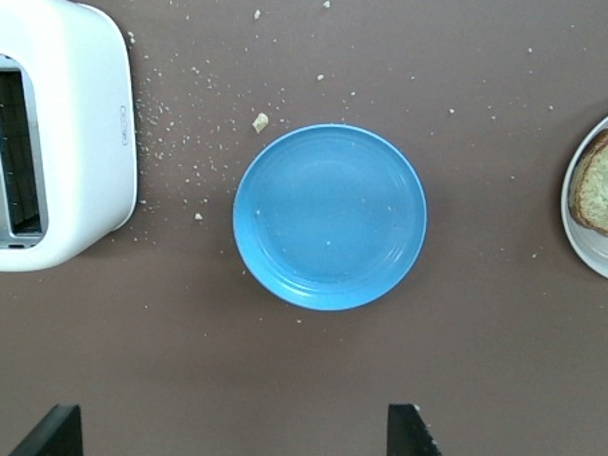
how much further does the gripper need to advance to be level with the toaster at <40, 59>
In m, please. Roughly 0.227 metres.
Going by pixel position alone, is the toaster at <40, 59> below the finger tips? Nope.
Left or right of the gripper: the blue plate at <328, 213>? Right.
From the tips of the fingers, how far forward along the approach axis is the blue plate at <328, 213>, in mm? Roughly 391 millimetres.
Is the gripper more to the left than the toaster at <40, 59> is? Nope.
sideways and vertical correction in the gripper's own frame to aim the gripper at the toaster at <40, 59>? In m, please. Left: 0.157 metres, up: 0.160 metres.
